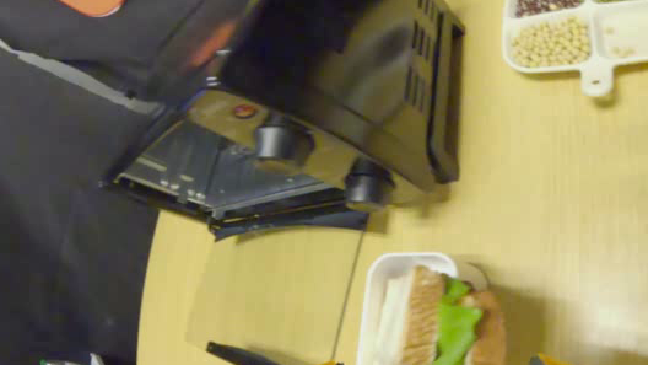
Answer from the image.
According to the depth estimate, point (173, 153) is fifty centimetres from the camera.
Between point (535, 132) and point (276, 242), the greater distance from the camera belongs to point (276, 242).
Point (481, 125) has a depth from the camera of thirty centimetres.
